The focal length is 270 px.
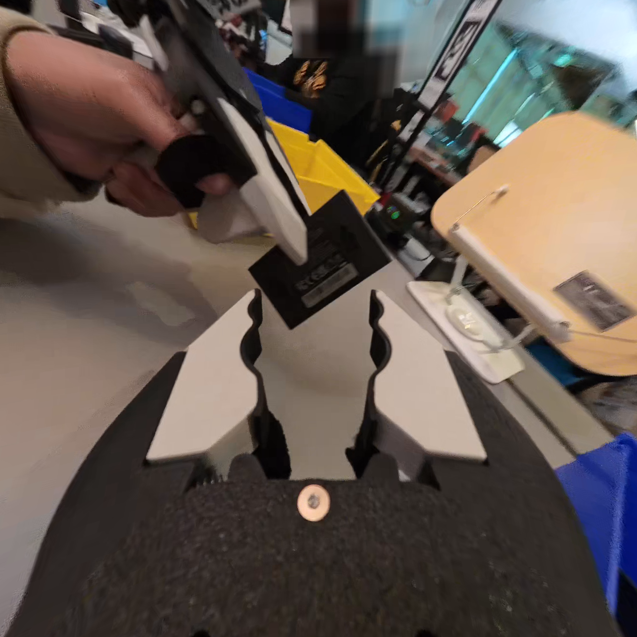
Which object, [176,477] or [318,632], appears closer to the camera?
[318,632]

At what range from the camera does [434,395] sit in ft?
0.246

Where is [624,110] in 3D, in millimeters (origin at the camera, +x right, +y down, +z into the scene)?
(4602, -3120, 4019)

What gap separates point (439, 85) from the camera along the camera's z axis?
89.0 centimetres

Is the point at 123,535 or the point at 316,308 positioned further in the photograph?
the point at 316,308

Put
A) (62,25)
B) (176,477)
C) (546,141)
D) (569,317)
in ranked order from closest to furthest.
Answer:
(176,477), (569,317), (546,141), (62,25)

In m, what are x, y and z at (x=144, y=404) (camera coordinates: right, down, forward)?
(-0.048, 0.024, 0.073)

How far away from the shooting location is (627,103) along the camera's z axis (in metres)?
3.958

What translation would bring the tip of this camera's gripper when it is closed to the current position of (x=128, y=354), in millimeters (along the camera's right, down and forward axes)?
(-147, 43, 56)

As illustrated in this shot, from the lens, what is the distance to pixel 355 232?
16.3cm

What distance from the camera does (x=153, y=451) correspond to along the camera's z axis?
0.062m

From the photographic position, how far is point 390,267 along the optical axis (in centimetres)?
53.6

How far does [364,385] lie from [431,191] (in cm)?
294.4

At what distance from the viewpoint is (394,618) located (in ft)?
0.123

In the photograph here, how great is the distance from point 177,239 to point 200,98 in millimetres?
226

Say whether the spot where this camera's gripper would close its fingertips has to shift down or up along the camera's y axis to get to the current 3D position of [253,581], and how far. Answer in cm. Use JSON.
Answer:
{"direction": "down", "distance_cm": 5.5}

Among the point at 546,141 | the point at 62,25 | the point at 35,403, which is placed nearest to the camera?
the point at 35,403

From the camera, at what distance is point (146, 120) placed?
139 millimetres

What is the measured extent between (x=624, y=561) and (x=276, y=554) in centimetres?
44.1

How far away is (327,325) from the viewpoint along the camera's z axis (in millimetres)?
337

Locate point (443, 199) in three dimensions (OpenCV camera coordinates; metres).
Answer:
(0.208, -0.198, 0.445)

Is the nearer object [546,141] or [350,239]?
[350,239]

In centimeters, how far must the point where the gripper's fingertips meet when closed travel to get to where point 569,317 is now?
35.3

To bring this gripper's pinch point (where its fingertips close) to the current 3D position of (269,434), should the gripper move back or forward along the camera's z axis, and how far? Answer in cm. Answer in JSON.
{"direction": "forward", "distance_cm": 6.1}

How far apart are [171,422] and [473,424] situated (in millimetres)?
77

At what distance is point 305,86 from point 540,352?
2.035m

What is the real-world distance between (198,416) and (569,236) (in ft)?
1.551
